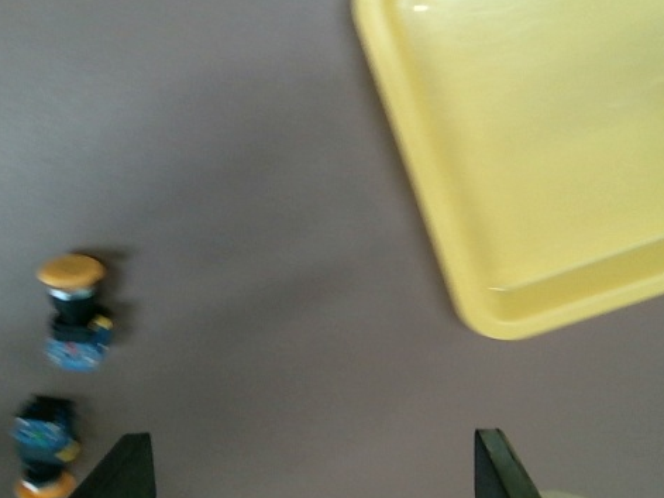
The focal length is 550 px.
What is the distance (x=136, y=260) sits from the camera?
390 millimetres

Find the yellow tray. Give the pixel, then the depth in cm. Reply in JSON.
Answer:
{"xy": [601, 113], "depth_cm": 33.9}

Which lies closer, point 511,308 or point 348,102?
point 348,102

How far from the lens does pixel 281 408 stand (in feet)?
1.43

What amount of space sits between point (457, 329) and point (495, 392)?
0.07 m

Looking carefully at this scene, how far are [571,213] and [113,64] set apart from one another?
312 mm

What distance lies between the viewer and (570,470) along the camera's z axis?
17.69 inches

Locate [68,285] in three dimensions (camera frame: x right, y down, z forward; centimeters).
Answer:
(-17.4, 2.4, 36.5)

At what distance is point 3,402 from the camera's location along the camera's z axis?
0.44 m

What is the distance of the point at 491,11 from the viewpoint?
1.045 feet

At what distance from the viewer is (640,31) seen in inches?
12.57

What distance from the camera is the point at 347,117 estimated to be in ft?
1.13

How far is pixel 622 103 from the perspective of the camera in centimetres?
33.6

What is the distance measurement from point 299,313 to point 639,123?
262mm

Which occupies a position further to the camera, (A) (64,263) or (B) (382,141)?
(A) (64,263)

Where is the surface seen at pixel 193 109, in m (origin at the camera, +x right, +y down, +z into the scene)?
(-0.087, -0.088, 0.347)

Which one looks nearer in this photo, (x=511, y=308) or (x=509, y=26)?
(x=509, y=26)
